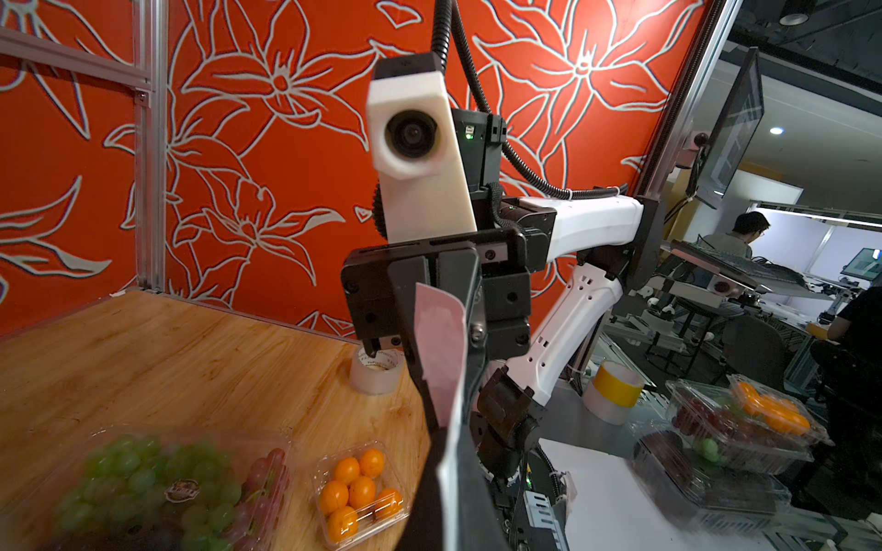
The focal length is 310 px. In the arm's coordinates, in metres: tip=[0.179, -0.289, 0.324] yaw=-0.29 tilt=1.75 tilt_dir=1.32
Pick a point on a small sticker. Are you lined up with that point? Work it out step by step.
Small sticker: at (182, 490)
Going straight down, the gripper lands: below the picture
Gap right in the picture ≈ -0.188 m
Gap up in the picture ≈ 0.133 m
Picture right, in the arm's axes = (cos(yaw), sin(yaw)) = (cos(-0.29), sin(-0.29)) = (0.958, -0.286)
Picture up, in the arm's axes = (-sin(yaw), cos(yaw)) = (0.286, 0.958)
Move = gap right · picture right + gap up · picture up = -0.188 · (0.958, -0.286) + 0.133 · (0.286, 0.958) = (-0.142, 0.181) m
Goal = tip + move = (0.179, -0.289) + (-0.142, 0.181) = (0.037, -0.108) m
Length of the move = √((-0.142)² + 0.181²) = 0.230 m
Lined up (within 0.02 m)? 0.230 ≥ 0.02, so no
